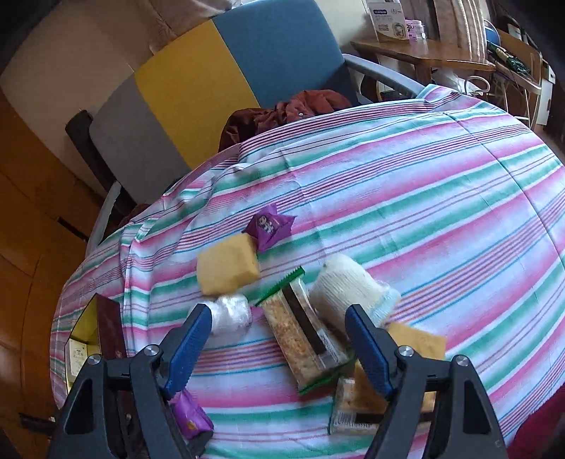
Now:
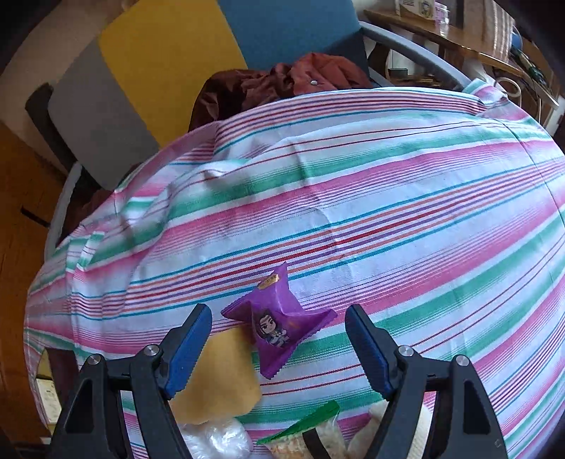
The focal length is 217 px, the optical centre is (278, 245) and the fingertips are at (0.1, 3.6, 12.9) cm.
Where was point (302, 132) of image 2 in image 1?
[288, 143]
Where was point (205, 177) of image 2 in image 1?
[234, 171]
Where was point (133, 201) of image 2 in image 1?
[186, 190]
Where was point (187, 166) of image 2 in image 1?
[221, 169]
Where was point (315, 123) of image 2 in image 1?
[297, 139]
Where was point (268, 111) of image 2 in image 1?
[269, 135]
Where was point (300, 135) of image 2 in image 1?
[287, 145]
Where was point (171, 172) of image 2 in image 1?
[209, 173]
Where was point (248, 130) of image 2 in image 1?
[257, 146]
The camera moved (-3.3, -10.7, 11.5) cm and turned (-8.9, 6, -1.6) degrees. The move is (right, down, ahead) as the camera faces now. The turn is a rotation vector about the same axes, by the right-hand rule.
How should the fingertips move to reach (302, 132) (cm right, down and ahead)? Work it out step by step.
Same point in image 1: (288, 143)
Lens distortion: noticeable, but triangulation still works here
Corrected for the turn = (288, 143) rotated by (8.9, -6, 1.6) degrees = (269, 98)
Shift in y = 98 - 132 = -34 px
Pixels from centre = 98 - 245 = -147 px
Depth = (focal length * move down - pixels from centre * move ahead) / shift = (217 * (-10.7) - (-147) * 11.5) / (-34) = (-2321.9 - (-1690.5)) / (-34) = -631.4 / (-34) = 18.6 cm
Right of the camera ≈ 2.3 cm
Down from the camera ≈ -10.9 cm
From the fingertips = (right, down, depth) - fingertips = (2.3, -10.9, 18.6) - (0.1, 3.6, 12.9) = (2.2, -14.5, 5.7) cm
Between the fingers? no
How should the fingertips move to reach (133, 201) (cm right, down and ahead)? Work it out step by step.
Same point in image 1: (186, 190)
Lens distortion: noticeable, but triangulation still works here
Corrected for the turn = (186, 190) rotated by (8.9, -6, 1.6) degrees = (154, 145)
Shift in y = 145 - 201 = -56 px
Pixels from centre = 145 - 245 = -100 px
Depth = (focal length * move down - pixels from centre * move ahead) / shift = (217 * (-10.7) - (-100) * 11.5) / (-56) = (-2321.9 - (-1150)) / (-56) = -1171.9 / (-56) = 20.9 cm
Right of the camera ≈ -16.9 cm
Down from the camera ≈ -5.2 cm
From the fingertips = (right, down, depth) - fingertips = (-16.9, -5.2, 20.9) - (0.1, 3.6, 12.9) = (-17.0, -8.8, 8.0) cm
Between the fingers? no
